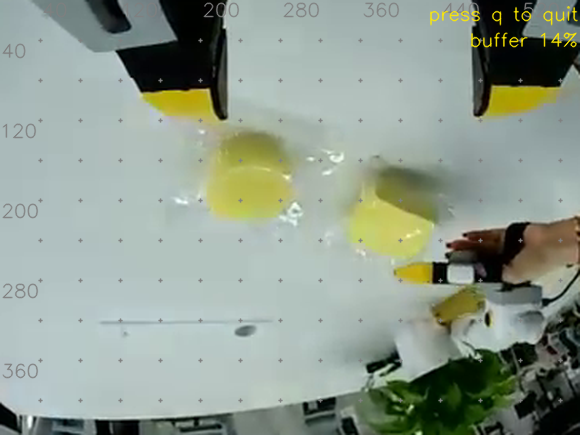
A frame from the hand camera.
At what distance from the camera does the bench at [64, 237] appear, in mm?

319

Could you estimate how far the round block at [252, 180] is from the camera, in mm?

292

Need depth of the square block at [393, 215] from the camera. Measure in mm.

350

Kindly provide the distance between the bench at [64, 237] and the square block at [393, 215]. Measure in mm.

372

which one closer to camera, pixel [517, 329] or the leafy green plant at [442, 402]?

pixel [517, 329]

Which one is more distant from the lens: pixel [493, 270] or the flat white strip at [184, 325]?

flat white strip at [184, 325]

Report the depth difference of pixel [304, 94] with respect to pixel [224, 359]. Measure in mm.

-351

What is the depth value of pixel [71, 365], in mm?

516

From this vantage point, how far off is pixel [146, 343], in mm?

521

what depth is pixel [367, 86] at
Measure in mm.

288

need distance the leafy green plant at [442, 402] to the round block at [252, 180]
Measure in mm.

636

